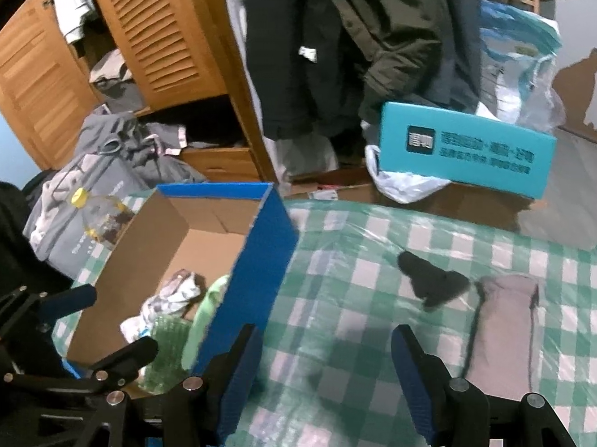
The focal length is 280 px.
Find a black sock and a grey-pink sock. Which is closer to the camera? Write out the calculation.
Black sock: at (432, 281), depth ≈ 29.6 cm
Grey-pink sock: at (504, 321), depth ≈ 24.4 cm
Comparison: 24.4 < 29.6
Closer: grey-pink sock
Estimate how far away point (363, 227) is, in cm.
37.0
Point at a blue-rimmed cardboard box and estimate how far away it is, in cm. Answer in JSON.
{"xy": [266, 257], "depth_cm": 31.0}
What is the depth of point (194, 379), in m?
0.077
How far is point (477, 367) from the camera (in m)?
0.239
